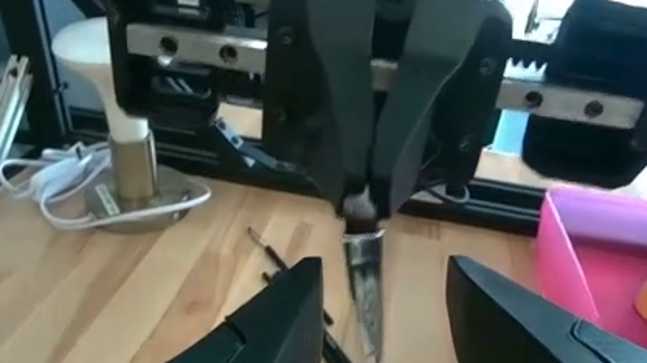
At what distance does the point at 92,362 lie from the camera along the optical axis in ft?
1.152

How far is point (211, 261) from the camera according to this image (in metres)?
0.448

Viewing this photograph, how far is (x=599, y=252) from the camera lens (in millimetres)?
494

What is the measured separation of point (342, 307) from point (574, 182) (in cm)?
26.4

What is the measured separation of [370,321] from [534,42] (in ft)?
0.360

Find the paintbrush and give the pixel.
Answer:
[365, 315]

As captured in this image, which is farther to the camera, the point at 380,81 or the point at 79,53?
the point at 79,53

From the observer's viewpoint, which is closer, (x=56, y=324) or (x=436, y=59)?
(x=436, y=59)

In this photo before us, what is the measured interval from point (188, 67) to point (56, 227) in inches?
13.90

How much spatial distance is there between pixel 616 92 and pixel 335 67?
0.323 feet

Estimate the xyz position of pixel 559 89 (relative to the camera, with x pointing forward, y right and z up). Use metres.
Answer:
(0.159, 0.076, 0.030)

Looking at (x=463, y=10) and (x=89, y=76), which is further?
(x=89, y=76)

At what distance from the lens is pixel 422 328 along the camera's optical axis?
1.303 feet

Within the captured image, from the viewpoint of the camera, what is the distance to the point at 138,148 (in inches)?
18.46

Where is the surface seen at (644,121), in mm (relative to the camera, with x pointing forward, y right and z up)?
(160, 105, 20)

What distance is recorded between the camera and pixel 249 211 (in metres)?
0.514

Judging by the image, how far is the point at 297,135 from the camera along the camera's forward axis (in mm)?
161

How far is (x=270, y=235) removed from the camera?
0.484 metres
